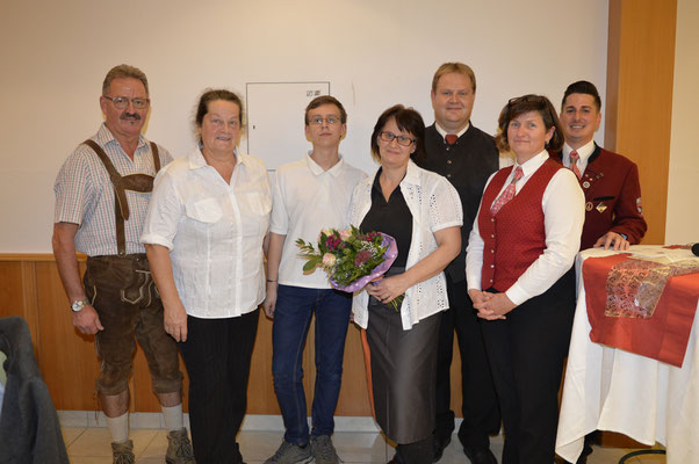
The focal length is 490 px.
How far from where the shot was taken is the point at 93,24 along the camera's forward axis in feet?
10.7

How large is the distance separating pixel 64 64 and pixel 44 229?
1.14 metres

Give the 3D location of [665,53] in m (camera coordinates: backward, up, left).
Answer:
(-2.96, 1.08, -1.92)

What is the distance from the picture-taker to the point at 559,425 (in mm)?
2070

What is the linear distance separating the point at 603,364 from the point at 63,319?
3.29 m

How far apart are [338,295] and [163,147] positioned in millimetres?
1463

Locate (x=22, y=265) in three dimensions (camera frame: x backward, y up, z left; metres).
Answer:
(-3.30, -0.22, 2.21)

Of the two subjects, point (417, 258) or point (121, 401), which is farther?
point (121, 401)

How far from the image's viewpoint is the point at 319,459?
2.81 meters

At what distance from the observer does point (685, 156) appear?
311cm

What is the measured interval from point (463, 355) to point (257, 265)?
4.32 feet

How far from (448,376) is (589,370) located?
1008mm

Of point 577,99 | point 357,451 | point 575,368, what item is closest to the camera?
point 575,368

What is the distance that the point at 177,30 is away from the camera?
10.7ft

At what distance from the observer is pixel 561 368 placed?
2.14 m

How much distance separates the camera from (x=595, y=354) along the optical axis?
201 cm

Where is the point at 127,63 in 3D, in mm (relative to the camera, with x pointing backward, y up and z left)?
(-3289, 1138, 1498)

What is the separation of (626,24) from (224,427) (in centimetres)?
323

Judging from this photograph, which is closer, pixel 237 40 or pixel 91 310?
pixel 91 310

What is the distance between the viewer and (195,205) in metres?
2.23

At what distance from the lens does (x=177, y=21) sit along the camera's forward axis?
10.7 ft

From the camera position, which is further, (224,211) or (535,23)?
(535,23)

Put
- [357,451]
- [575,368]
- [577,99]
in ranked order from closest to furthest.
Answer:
[575,368] < [577,99] < [357,451]
